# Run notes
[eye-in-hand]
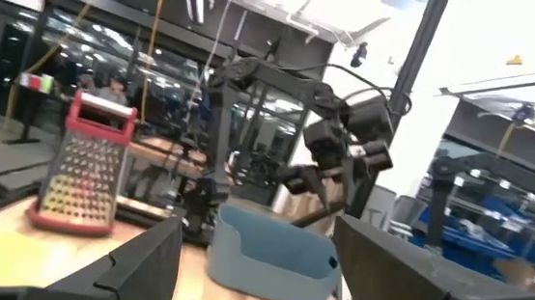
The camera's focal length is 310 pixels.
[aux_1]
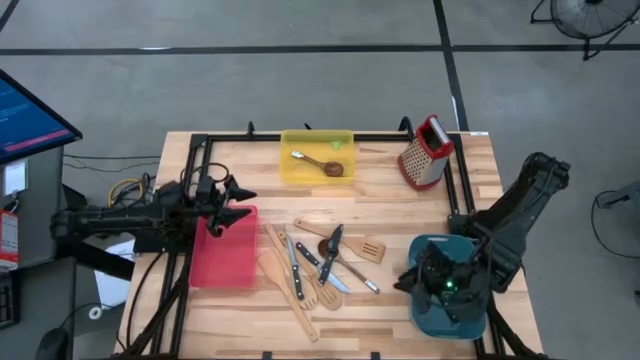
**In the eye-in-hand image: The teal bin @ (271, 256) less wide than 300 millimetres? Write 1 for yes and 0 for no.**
1

